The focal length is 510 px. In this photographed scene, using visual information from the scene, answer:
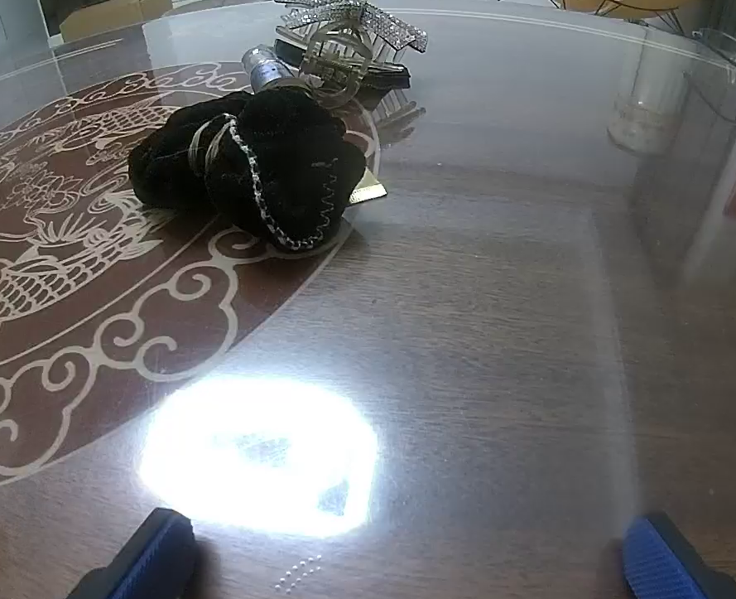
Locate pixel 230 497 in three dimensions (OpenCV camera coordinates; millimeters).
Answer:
(-32, 45, 107)

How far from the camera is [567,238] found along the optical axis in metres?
0.16

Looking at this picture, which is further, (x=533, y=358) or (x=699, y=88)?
(x=699, y=88)

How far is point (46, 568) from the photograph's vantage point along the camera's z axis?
0.09 metres

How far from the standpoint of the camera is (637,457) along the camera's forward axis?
0.10 metres

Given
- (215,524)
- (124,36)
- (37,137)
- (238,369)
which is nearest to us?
(215,524)

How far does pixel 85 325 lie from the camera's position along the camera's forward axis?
0.15m

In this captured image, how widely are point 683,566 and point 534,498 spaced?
0.129ft

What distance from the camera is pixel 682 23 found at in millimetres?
1759

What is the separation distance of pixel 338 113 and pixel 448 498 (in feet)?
0.61

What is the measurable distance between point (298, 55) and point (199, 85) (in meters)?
0.08

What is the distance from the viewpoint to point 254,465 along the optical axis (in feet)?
0.37

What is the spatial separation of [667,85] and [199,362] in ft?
1.08

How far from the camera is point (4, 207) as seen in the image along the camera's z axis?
211mm

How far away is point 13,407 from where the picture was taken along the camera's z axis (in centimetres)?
12.7

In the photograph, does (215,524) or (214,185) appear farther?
(214,185)

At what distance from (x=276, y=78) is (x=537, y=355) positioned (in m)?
0.17

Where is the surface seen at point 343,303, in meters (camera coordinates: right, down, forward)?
(-0.007, 0.001, 0.145)

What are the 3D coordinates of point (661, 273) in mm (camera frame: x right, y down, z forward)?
(98, -11, 149)

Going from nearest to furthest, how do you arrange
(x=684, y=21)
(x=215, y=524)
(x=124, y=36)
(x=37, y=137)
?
(x=215, y=524) < (x=37, y=137) < (x=124, y=36) < (x=684, y=21)

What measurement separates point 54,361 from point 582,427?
0.16 metres

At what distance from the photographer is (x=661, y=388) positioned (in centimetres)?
11.8

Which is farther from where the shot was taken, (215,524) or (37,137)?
(37,137)
